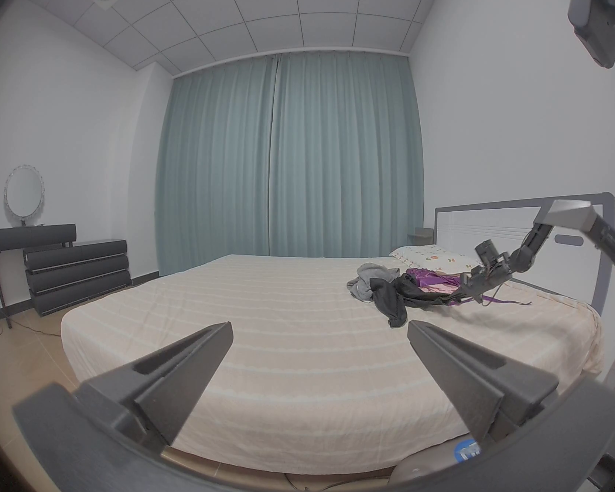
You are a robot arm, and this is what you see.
Q1. Point 259,103 vs point 454,266: how much deeper into the scene is the first, in feet? Round it.
A1. 3

Q2. For this image, determine the depth of point 301,225. (Unit: feet) Round it.
A2. 7

Q3. How far off is point 301,225 from point 350,126, in feet? Round it.
A3. 4

Q4. What's the 3D distance point 259,103 to point 212,115, in feet? Round it.
A4. 2

Q5. Which has the larger distance to the camera, point 161,270 or point 212,115?
A5. point 161,270

Q6. Say the depth of point 350,126. (Unit: feet) Round it.
A6. 6

Q7. Is point 209,256 more distant from the camera than 4 ft? Write 1 for yes and 0 for no.
A7. 1

Q8. In the actual world, point 209,256 is how far from point 161,270, in feet? Round it.
A8. 3

